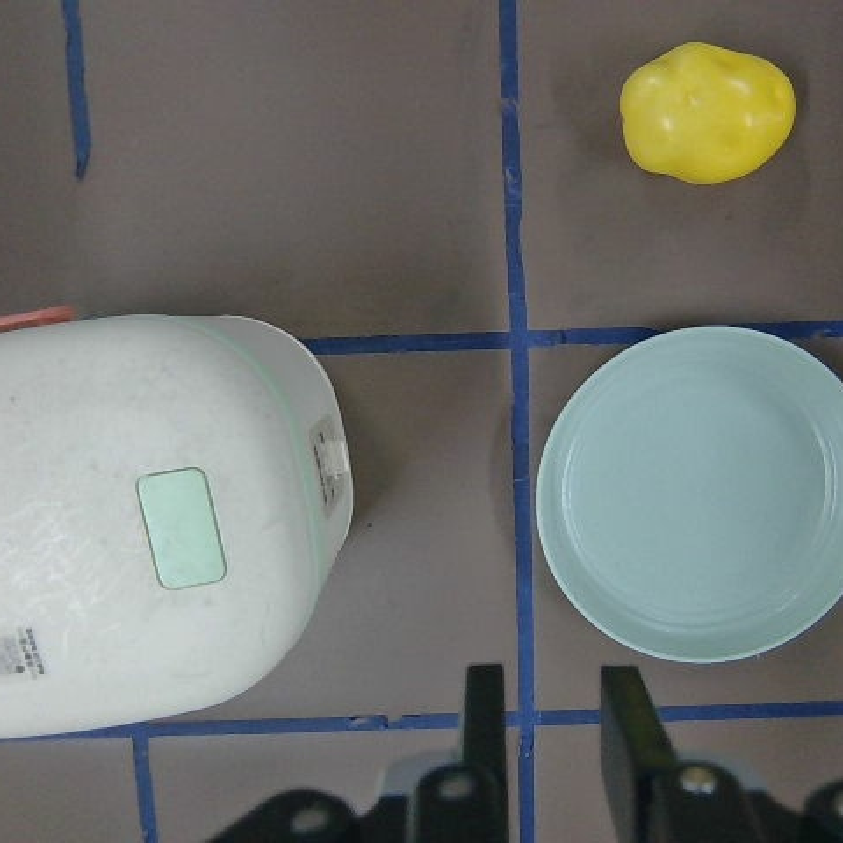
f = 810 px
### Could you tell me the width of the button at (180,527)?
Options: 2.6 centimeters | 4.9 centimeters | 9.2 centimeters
2.6 centimeters

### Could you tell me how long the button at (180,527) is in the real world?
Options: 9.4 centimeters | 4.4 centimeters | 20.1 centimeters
4.4 centimeters

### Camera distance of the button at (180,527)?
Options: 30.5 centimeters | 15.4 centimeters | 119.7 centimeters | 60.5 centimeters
30.5 centimeters

